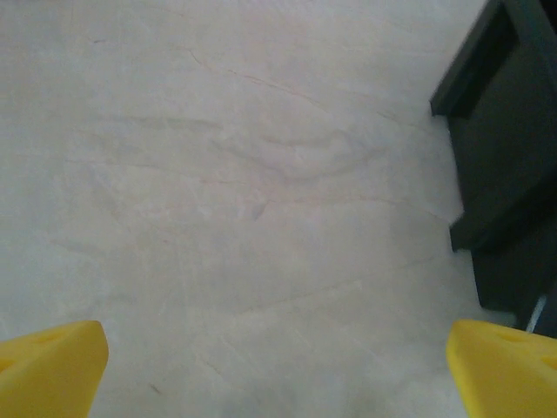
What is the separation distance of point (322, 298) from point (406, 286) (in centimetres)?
4.0

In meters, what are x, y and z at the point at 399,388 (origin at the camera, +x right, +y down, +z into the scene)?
(0.050, 0.071, 0.134)

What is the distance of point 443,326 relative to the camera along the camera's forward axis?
0.483 ft

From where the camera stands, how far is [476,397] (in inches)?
3.20

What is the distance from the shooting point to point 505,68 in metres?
0.152

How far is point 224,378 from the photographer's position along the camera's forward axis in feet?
0.439

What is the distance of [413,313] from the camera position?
15.0cm

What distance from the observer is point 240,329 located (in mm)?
144

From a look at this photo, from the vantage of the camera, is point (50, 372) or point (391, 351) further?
point (391, 351)

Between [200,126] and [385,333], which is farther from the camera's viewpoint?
[200,126]

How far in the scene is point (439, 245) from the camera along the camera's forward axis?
0.550 feet

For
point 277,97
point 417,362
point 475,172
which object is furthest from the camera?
point 277,97

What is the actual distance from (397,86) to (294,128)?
0.081 metres

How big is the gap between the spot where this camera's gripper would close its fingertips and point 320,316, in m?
0.059

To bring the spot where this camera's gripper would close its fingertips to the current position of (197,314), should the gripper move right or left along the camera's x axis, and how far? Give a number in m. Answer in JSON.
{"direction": "left", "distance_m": 0.034}

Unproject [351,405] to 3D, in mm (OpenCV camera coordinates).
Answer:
(30, 75, 131)

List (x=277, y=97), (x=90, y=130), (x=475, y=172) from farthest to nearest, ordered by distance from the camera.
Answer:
(x=277, y=97) → (x=90, y=130) → (x=475, y=172)

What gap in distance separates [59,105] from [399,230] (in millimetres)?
210

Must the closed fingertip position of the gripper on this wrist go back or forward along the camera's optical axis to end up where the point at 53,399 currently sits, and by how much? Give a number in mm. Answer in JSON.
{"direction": "back", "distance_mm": 20}

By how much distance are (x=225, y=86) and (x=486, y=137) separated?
0.152 metres

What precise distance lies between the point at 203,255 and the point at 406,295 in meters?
0.095

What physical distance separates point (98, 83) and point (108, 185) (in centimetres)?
8.3

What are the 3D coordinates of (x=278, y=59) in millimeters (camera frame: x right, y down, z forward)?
(3, -105, 237)

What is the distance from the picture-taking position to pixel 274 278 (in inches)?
6.13

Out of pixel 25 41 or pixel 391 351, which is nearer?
pixel 391 351

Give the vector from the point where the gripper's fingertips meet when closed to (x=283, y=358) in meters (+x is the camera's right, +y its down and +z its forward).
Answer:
(0.003, 0.025, 0.046)

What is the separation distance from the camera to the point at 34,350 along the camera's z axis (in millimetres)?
72
